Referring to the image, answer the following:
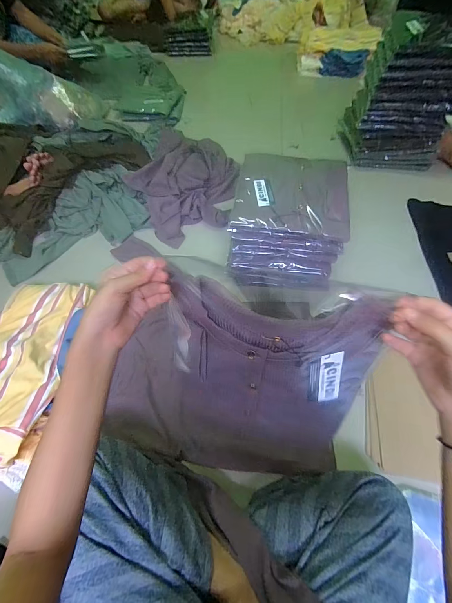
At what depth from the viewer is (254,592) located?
1.319 feet

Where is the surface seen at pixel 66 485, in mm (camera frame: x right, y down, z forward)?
(-148, 170, 247)

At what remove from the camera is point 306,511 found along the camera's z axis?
0.465m

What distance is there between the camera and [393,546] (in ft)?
1.385

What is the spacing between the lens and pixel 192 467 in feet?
1.838

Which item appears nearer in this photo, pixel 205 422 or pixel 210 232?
pixel 205 422

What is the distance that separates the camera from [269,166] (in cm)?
77.0

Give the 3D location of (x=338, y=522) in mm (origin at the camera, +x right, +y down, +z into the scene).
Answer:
(168, 335, 441)

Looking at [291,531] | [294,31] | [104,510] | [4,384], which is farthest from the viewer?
[294,31]

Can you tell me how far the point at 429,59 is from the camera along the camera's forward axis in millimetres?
893

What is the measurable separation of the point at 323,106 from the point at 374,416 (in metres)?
1.397

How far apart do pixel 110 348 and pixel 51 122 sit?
1.441 meters

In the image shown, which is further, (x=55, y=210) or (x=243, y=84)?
(x=243, y=84)

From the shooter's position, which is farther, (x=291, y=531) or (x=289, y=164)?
(x=289, y=164)

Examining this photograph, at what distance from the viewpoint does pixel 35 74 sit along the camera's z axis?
1.121 metres

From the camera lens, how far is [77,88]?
1.237 meters

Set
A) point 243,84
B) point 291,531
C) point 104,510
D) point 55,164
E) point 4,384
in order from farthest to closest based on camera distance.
point 243,84
point 55,164
point 4,384
point 291,531
point 104,510

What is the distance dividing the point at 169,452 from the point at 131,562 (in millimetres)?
200

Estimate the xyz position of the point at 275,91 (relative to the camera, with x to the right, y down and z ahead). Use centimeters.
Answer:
(25.4, -111.2, 155.4)

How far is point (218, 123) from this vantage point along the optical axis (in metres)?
1.355

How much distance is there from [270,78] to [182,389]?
1808 mm

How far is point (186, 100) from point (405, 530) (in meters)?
1.796

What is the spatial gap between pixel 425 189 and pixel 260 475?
1.208 metres
